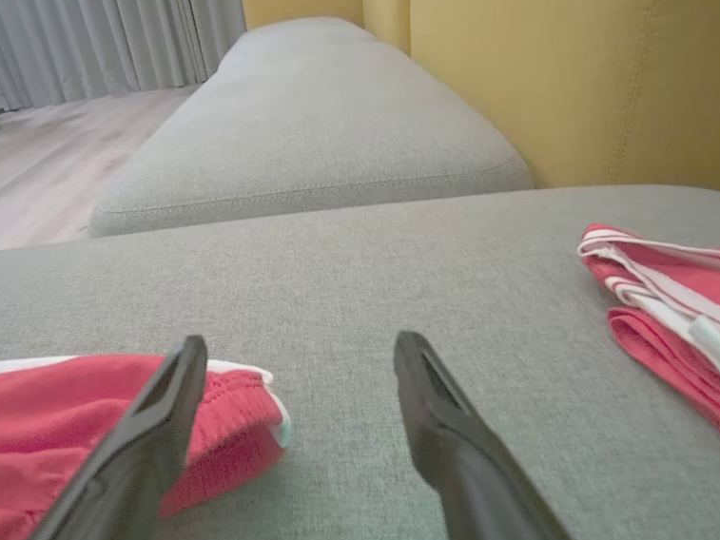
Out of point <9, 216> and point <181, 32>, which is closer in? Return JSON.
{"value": "point <9, 216>"}

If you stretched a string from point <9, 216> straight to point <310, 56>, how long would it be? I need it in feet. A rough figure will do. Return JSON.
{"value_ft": 4}

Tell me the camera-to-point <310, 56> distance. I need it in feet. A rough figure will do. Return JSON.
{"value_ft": 4}

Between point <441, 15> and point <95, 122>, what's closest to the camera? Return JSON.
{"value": "point <441, 15>"}

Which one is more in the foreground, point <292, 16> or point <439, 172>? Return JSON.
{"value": "point <439, 172>"}

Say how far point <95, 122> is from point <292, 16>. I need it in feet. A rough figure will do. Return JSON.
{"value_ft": 4}

